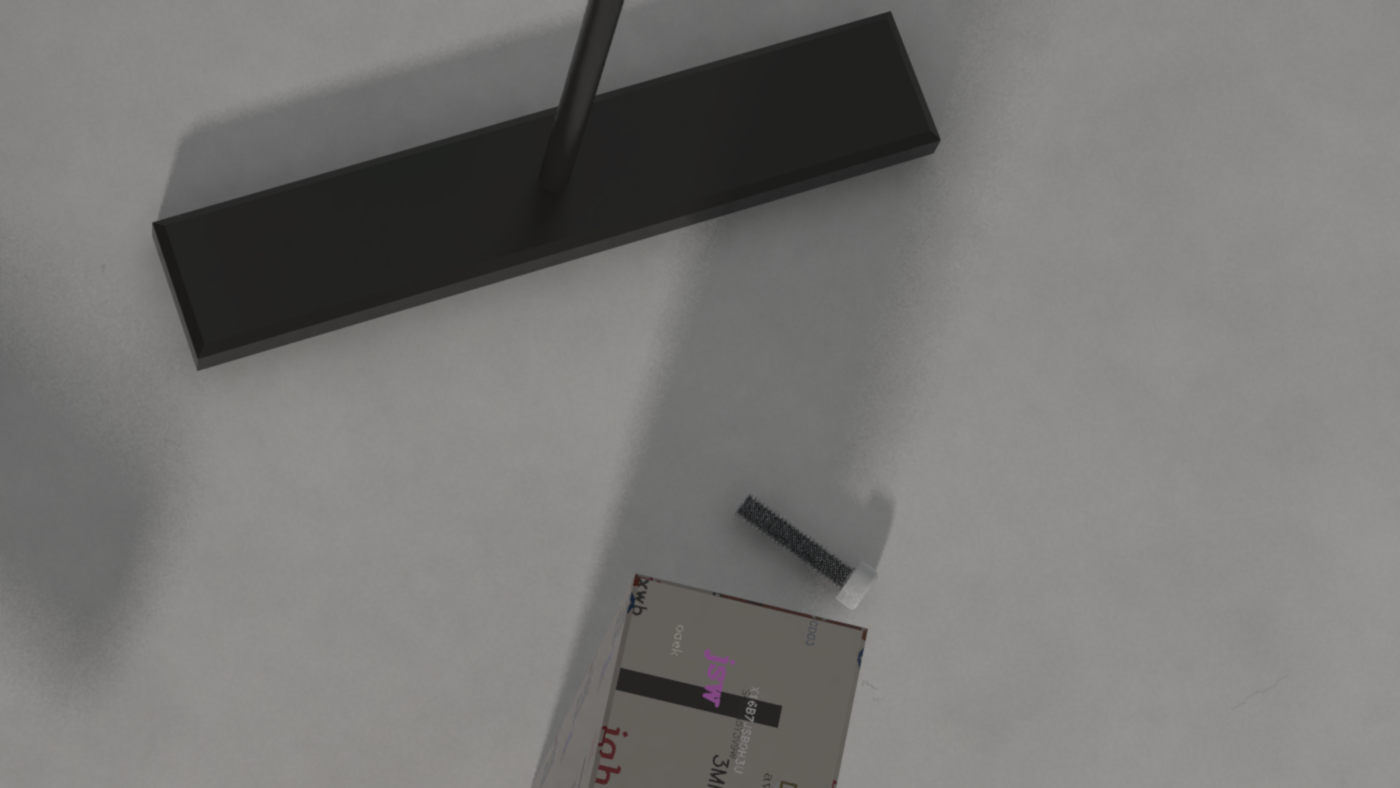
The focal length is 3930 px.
Q1. How much distance separates the camera from pixel x=1107, y=432?
A1. 81.0cm.

Q2. Measure the straight-line distance from the bolt at x=810, y=552 to pixel x=551, y=759.
A2. 9.1cm.

Q3. How far off is pixel x=631, y=514 from whoever took this picture?
A3. 79.1cm.

Q4. I need to know which of pixel x=700, y=614 and the bolt at x=810, y=552 is farther from the camera.
A4. The bolt at x=810, y=552.

Q5. Tell me the distance from the viewpoint to pixel x=551, y=759.
A5. 72.0cm.

Q6. what depth is pixel x=87, y=413 at
A6. 78.2cm.

Q7. What's the depth of pixel x=265, y=228 in this frame?
A7. 78.6cm.

